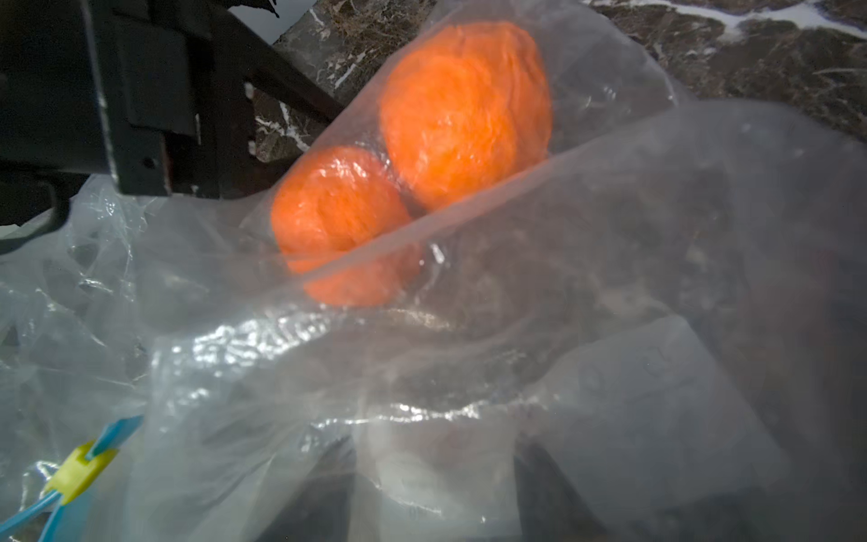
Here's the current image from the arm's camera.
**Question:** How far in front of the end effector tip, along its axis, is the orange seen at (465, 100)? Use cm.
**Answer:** 6.4

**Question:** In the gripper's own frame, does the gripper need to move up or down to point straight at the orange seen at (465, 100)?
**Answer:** up

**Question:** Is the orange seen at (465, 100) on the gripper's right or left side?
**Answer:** right

